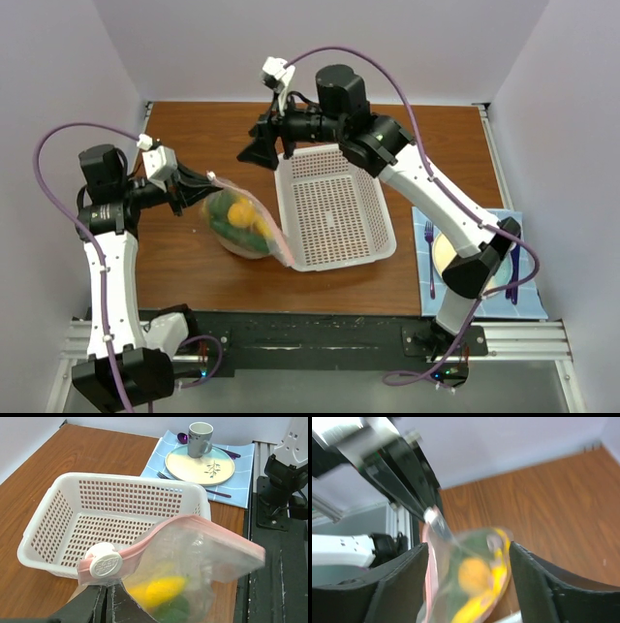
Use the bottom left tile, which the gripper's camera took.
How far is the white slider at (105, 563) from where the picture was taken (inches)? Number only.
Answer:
4.2
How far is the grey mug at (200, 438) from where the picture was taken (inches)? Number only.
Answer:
26.6
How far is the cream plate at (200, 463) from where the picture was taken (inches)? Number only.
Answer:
28.3
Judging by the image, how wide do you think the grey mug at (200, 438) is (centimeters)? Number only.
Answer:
6.6
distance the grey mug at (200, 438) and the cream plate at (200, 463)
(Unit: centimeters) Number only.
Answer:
7.6
